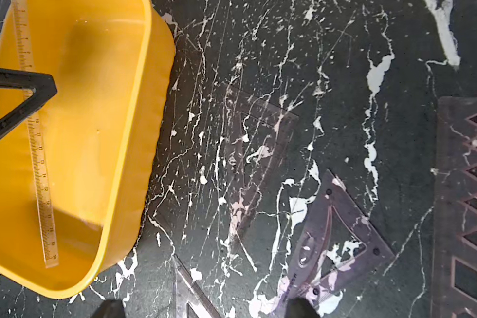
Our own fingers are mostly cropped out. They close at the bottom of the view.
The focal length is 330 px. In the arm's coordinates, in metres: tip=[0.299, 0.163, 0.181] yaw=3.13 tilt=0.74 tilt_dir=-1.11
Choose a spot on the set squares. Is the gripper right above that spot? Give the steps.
Set squares: at (333, 232)
Where the gripper would land: (292, 240)
Gap right in the image ≈ 0.029 m
Gap up in the image ≈ 0.007 m
Image right, in the arm's axes = (cos(yaw), sin(yaw)) = (cos(3.13), sin(3.13)) = (-1.000, 0.012)
Image up, in the arm's axes = (-sin(yaw), cos(yaw)) = (-0.012, -1.000)
Move = gap right × image right + gap up × image up = 0.029 × (-1.000, 0.012) + 0.007 × (-0.012, -1.000) = (-0.029, -0.007) m
Target = tip + move = (0.299, 0.163) + (-0.029, -0.007) = (0.270, 0.156) m
Length of the move = √((-0.029)² + (-0.007)²) = 0.030 m
Lined up (within 0.02 m)? 0.030 ≥ 0.02, so no
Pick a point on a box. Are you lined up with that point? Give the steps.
Box: at (157, 45)
Where the gripper would land: (292, 240)
Gap right in the image ≈ -0.092 m
Gap up in the image ≈ 0.139 m
Image right, in the arm's axes = (cos(yaw), sin(yaw)) = (cos(3.13), sin(3.13)) = (-1.000, 0.012)
Image up, in the arm's axes = (-sin(yaw), cos(yaw)) = (-0.012, -1.000)
Move = gap right × image right + gap up × image up = -0.092 × (-1.000, 0.012) + 0.139 × (-0.012, -1.000) = (0.090, -0.140) m
Target = tip + move = (0.299, 0.163) + (0.090, -0.140) = (0.389, 0.023) m
Length of the move = √(0.090² + (-0.140)²) = 0.166 m
Lined up (within 0.02 m)? 0.166 ≥ 0.02, so no
